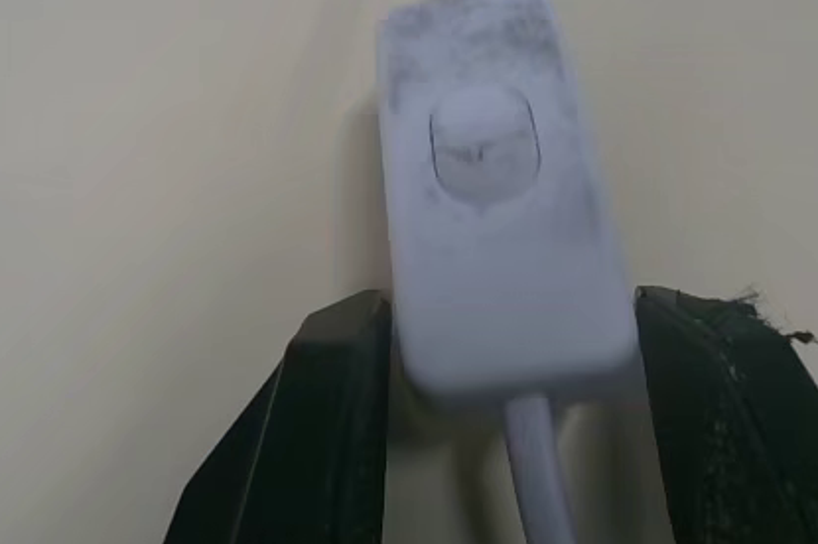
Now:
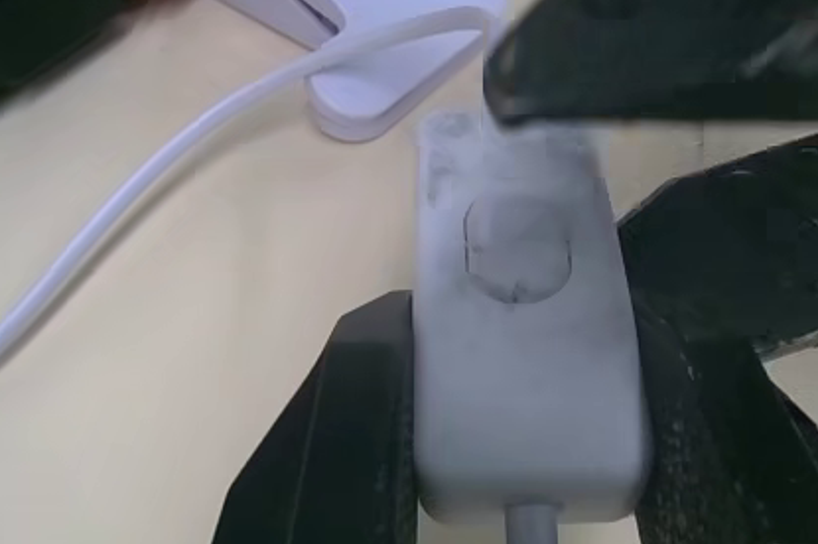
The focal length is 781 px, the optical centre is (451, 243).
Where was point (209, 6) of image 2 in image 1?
out of view
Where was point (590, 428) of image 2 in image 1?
moved
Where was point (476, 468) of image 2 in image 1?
moved
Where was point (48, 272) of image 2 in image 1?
out of view
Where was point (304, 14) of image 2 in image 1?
out of view
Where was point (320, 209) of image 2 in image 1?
out of view
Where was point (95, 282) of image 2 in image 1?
out of view
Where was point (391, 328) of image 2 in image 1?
on the gripper
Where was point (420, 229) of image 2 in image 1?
moved
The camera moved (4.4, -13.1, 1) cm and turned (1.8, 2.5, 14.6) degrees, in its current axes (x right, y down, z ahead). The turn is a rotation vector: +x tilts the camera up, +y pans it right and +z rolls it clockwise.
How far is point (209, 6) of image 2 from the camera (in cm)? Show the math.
In image 1: out of view, so can't triangulate
Depth ~ 24.9 cm
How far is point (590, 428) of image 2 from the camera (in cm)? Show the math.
In image 1: it moved, so can't triangulate
Depth ~ 7.7 cm
